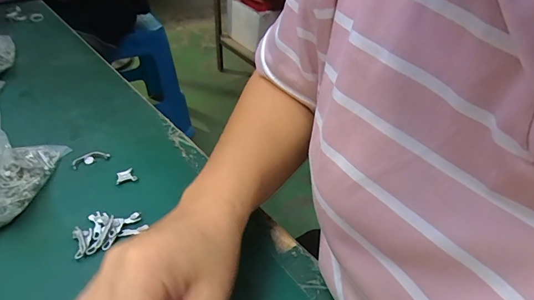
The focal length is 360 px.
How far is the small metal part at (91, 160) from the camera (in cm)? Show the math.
Edges: (71, 165), (109, 153)
True span ≈ 4.1 cm
Span in the image = √((109 - 71)² + (165 - 153)²) = 40 px
Depth = focal length · true span / span in the image = 360 · 4.1 / 40 = 36.9 cm
